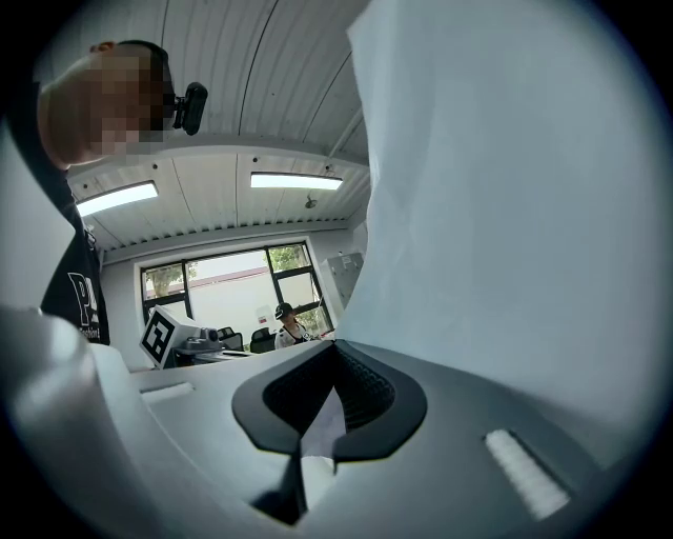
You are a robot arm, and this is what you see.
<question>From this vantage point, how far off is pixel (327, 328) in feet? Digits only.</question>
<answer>11.2</answer>
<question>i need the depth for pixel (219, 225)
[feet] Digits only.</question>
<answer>8.0</answer>
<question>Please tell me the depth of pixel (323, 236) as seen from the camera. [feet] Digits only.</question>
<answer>12.5</answer>
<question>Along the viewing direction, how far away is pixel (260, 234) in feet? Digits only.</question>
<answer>9.6</answer>
